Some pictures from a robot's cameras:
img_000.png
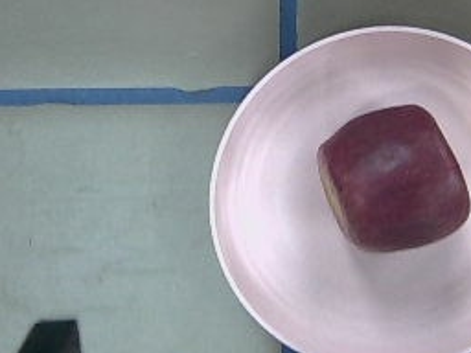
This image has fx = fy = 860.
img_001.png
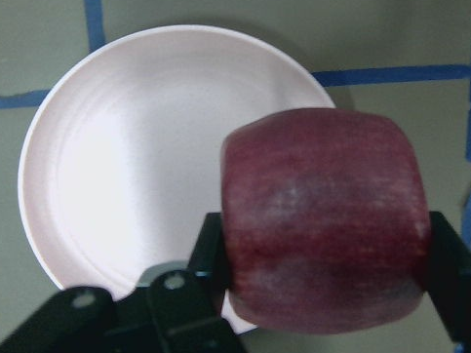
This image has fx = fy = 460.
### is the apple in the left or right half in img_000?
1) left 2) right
2)

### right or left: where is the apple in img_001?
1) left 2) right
2)

